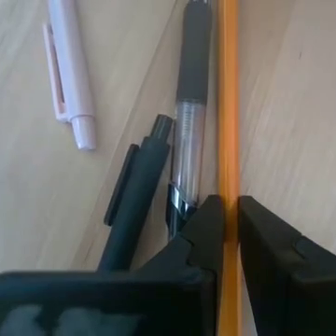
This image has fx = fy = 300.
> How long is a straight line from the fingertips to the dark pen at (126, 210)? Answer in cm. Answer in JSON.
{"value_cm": 3.6}
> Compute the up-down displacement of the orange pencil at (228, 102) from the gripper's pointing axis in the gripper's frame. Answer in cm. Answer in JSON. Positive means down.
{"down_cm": -4.0}
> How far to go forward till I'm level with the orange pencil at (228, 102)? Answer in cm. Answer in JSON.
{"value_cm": 1.1}
